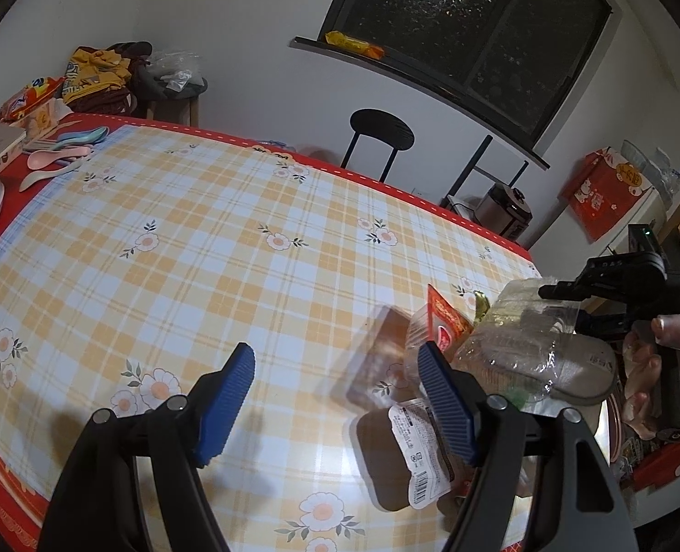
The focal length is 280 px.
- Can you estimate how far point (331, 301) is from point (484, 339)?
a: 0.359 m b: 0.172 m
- b: 0.172 m
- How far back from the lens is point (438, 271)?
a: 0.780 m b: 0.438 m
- b: 0.438 m
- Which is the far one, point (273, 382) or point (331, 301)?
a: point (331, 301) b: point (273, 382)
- a: point (331, 301)
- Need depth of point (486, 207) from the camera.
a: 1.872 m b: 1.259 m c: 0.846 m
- b: 1.259 m
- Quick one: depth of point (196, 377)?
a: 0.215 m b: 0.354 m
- a: 0.215 m
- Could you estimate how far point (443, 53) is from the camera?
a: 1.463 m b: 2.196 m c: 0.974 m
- c: 0.974 m
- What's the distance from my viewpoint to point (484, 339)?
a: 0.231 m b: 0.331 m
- a: 0.231 m
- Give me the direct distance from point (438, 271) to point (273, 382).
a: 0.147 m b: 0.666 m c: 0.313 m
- c: 0.313 m
